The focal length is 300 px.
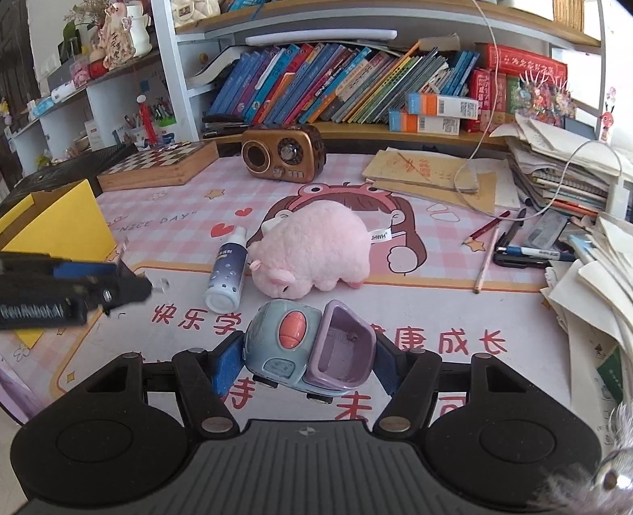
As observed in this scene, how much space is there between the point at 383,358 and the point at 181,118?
70.5cm

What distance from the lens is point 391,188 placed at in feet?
1.417

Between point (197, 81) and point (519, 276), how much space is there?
0.719 m

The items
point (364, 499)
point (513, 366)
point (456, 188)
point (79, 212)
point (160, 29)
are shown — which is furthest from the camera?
point (160, 29)

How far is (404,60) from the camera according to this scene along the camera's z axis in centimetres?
50.7

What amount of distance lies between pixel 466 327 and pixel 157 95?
1115 millimetres

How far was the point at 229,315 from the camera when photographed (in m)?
0.271

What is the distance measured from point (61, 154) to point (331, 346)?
139.8 cm

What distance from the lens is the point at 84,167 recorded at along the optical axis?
663 millimetres

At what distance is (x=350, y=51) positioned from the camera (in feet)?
1.707

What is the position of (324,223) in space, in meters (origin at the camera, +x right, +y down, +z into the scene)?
(0.007, -0.029, 0.252)

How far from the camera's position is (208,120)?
64.2cm

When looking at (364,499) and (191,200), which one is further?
(191,200)

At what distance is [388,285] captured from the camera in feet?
0.932

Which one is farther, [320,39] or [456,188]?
[320,39]

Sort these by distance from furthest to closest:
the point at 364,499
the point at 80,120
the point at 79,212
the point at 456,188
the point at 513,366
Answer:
the point at 80,120 > the point at 456,188 > the point at 79,212 > the point at 513,366 > the point at 364,499

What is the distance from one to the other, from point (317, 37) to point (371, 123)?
22.4cm

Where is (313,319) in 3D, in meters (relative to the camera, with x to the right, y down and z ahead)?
(-0.001, 0.025, 0.119)

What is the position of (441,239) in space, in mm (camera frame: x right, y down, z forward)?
(146, -21, 334)

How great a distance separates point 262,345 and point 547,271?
29.8 centimetres

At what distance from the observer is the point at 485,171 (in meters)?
0.450

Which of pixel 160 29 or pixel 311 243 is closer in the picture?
pixel 311 243

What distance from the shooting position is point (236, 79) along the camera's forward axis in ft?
2.003
